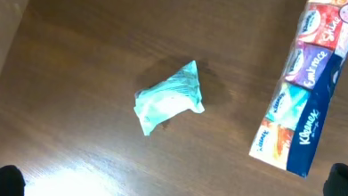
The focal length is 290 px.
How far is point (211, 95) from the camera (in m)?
0.453
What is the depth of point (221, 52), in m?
0.457
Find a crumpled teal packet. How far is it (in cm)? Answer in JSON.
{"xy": [170, 97], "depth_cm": 42.9}
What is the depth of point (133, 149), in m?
0.482
